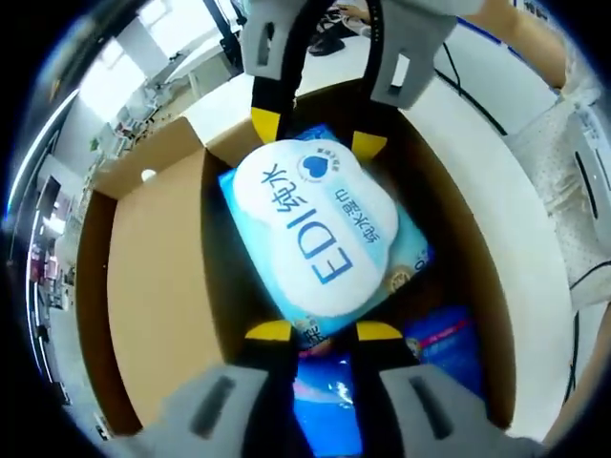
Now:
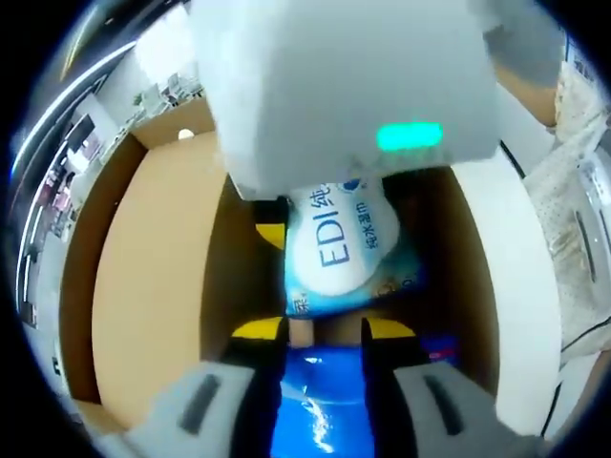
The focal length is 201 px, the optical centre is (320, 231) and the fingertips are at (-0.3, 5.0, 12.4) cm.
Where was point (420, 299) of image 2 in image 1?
[432, 276]
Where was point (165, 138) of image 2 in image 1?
[130, 185]
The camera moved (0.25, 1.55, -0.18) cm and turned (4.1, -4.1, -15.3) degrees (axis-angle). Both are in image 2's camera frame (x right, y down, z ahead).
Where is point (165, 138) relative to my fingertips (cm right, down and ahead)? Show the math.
In image 1: (130, 185)
Lens distortion: too large to triangulate
Depth ≈ 15.8 cm
Right of the camera ≈ -17.5 cm
Down from the camera ≈ -10.5 cm
From the fingertips = (right, down, depth) - fingertips = (-17.5, -10.5, 15.8) - (-0.3, 5.0, 12.4) = (-17.2, -15.5, 3.4) cm
Would the fingertips close on that exact spot? no
